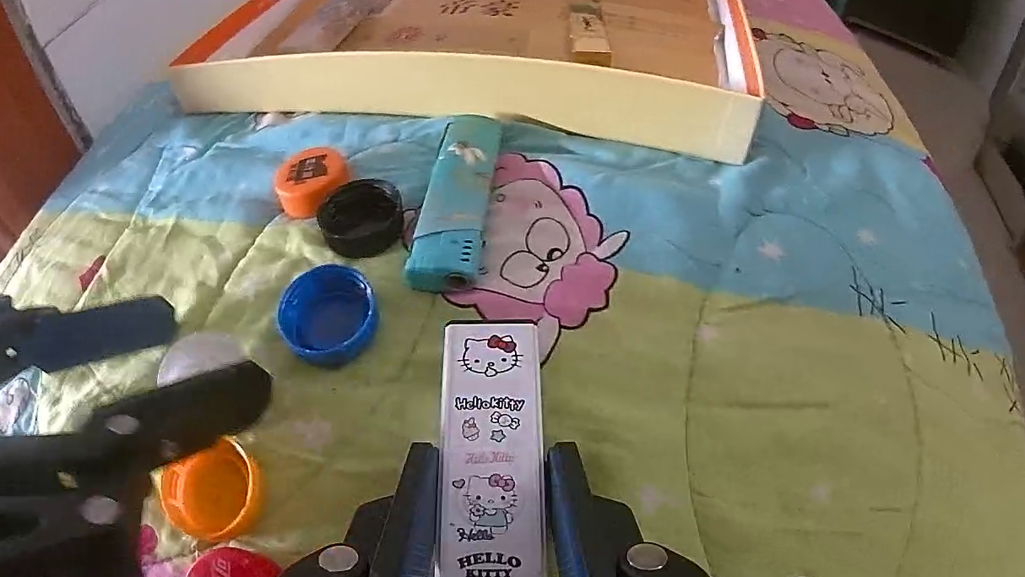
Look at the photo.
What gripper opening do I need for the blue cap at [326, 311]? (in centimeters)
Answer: 3.1 cm
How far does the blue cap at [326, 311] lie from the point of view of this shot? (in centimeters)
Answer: 15.7 cm
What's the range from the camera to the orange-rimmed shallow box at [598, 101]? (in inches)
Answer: 7.4 in
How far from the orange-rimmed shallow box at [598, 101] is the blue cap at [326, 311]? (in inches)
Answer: 5.0 in
